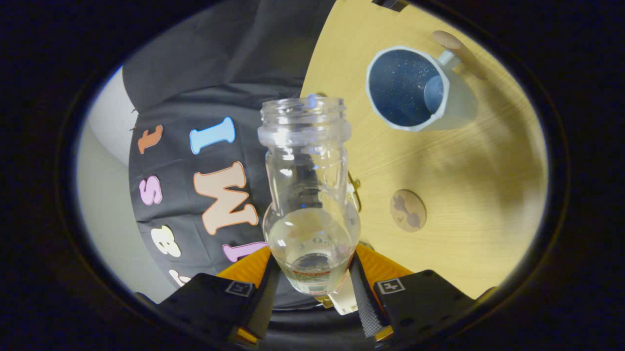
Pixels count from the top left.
Check which of pixel <248, 212> and pixel <396, 136> is farther from the camera.
Pixel <248, 212>.
How far away does pixel <324, 187> sit from the point where this was shot?
Approx. 7.6 cm.
What's the as-the-crow-flies distance from pixel <208, 157> to pixel <260, 165>?
Approx. 29.9 cm.
Could you work out the distance between pixel <396, 136> and pixel <195, 259>?
Approx. 107.7 cm.
I'd like to know the distance between pixel <248, 212> and pixel <324, 187>.
Approx. 71.0 cm.
